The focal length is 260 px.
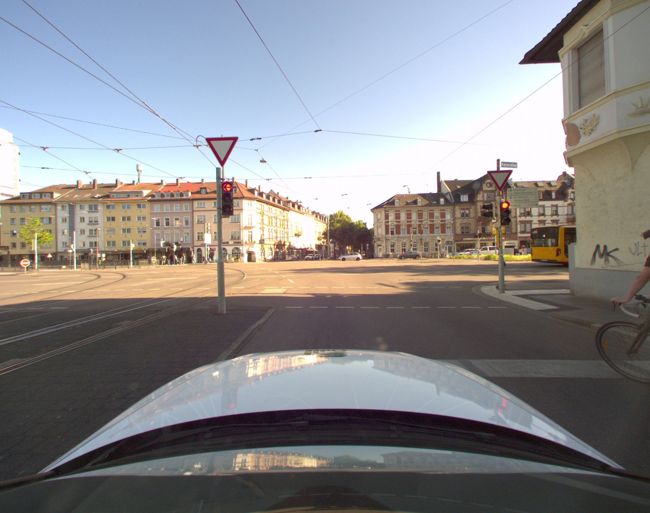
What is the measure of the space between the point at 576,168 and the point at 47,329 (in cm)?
1359

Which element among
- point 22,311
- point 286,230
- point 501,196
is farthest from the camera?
point 286,230

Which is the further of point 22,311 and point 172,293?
point 172,293

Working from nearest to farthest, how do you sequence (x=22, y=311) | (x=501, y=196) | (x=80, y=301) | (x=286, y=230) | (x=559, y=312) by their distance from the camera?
(x=559, y=312) < (x=22, y=311) < (x=80, y=301) < (x=501, y=196) < (x=286, y=230)

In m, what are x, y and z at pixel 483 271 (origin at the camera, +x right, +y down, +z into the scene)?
(10.63, 0.95, 17.62)

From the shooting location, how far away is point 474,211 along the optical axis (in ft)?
188

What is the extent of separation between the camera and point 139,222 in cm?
5777

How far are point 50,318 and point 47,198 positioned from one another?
260 feet

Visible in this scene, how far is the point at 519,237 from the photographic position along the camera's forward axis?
2258 inches

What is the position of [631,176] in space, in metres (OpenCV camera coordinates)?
(7.26, -1.88, 6.20)

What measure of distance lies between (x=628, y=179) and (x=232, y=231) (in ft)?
193

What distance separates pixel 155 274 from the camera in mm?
19419

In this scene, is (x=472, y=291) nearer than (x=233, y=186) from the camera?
No

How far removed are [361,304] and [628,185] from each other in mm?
6977

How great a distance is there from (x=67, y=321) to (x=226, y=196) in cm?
436

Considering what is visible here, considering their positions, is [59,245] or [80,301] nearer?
[80,301]

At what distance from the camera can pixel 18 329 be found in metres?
5.04

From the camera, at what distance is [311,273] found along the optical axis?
17.6 m

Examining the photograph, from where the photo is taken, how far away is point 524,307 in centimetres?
701

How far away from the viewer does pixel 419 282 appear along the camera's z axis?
12.4 meters

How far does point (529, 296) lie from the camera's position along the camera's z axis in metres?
8.11

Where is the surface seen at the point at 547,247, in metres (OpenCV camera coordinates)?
(17.10, -0.73, 20.20)

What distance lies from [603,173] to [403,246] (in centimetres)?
5777
